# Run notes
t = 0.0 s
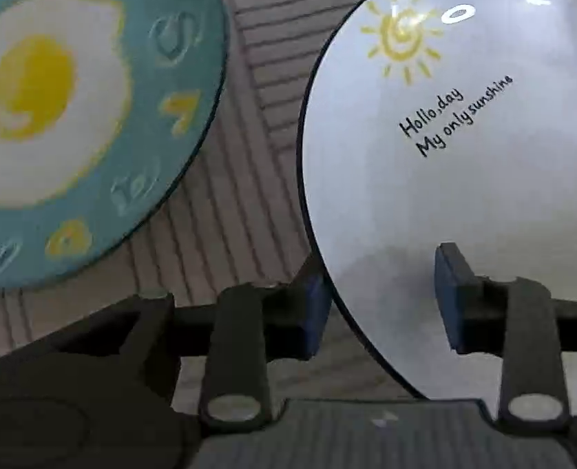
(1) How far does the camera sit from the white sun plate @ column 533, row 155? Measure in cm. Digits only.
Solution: 16.9
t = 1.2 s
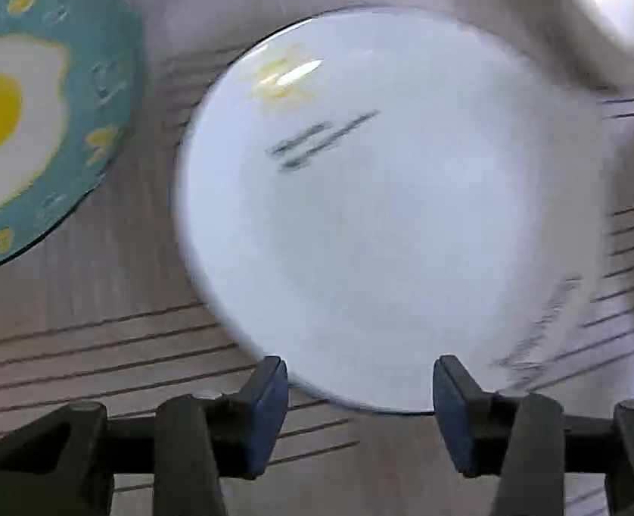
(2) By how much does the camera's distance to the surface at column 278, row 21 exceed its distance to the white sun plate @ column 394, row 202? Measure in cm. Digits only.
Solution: 5.0
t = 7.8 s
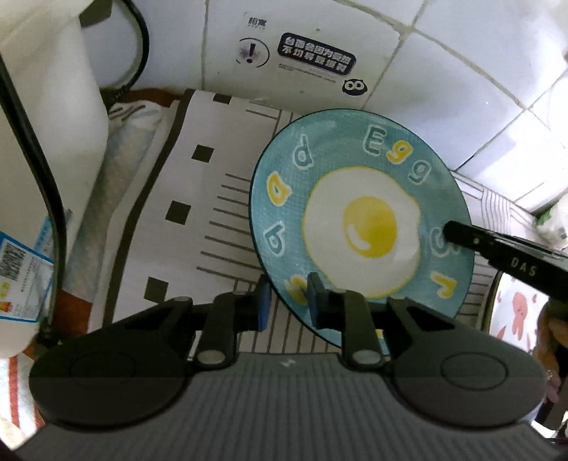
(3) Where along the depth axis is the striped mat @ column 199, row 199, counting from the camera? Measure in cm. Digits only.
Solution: 18.4
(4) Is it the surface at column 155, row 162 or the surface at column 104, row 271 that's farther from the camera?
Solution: surface at column 155, row 162
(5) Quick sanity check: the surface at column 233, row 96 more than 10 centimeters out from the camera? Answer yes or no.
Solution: Yes
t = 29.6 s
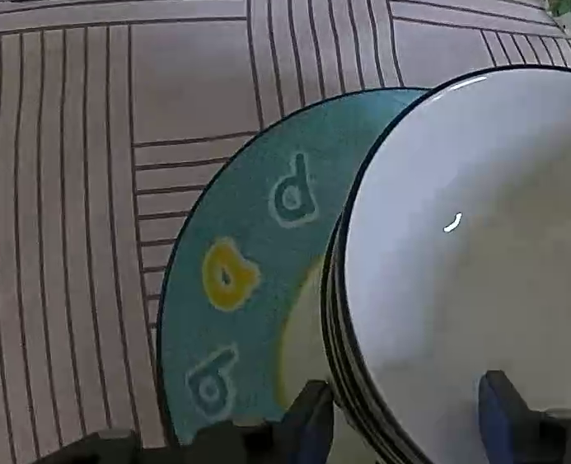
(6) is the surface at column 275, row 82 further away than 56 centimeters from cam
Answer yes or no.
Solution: No
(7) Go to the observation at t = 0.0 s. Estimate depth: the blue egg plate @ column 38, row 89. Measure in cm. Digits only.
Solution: 21.9
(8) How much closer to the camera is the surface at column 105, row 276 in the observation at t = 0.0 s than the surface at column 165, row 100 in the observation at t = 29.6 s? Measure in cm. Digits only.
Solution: 7.1
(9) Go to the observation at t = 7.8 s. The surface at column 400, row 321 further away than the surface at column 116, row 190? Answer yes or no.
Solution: No
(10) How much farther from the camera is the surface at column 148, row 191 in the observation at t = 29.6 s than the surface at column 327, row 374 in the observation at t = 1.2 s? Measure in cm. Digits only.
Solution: 4.1
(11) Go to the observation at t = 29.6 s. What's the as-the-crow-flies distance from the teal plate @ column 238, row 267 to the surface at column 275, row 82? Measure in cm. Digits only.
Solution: 10.2
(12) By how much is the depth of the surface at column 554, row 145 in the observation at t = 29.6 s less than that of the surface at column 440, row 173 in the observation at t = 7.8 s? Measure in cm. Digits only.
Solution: 3.4
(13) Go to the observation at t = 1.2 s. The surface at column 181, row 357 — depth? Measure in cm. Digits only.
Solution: 22.9
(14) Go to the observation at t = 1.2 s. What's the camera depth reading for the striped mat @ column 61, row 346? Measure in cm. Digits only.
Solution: 22.7
